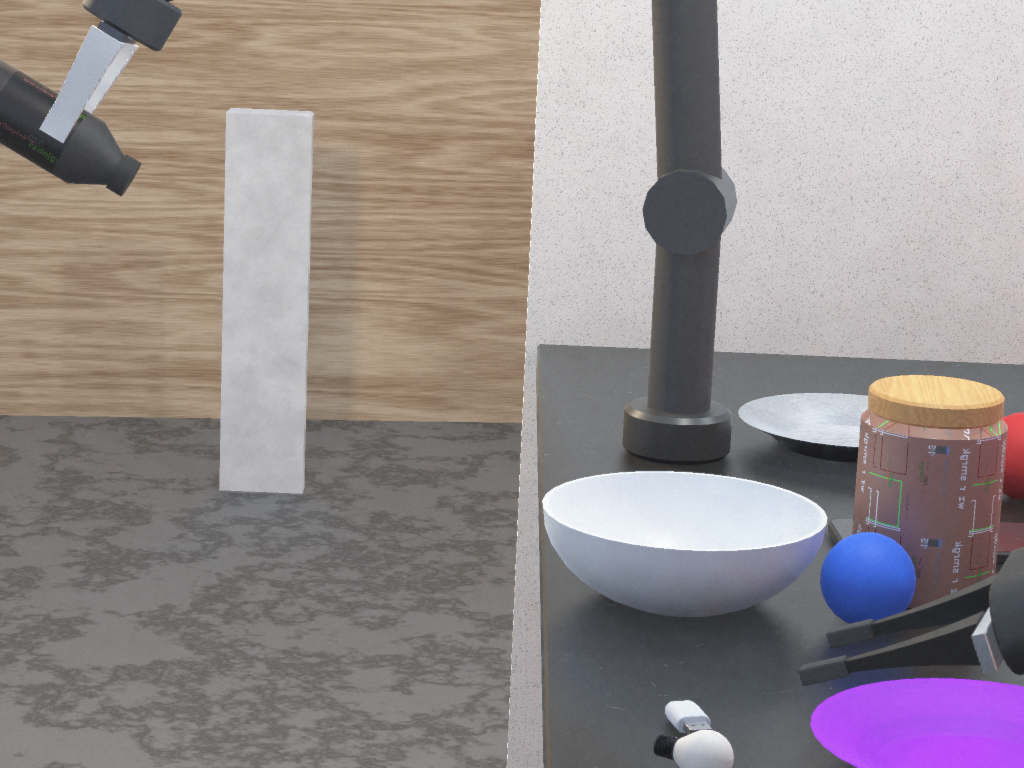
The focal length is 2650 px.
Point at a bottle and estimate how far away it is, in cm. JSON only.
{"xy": [69, 157], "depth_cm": 198.7}
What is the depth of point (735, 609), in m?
1.58
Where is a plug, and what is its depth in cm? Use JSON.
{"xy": [687, 717], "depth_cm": 139.7}
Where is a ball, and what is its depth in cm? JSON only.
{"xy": [867, 578], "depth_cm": 155.7}
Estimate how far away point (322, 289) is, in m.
4.68
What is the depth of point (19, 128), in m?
1.98
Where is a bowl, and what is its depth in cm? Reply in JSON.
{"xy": [687, 525], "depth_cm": 169.2}
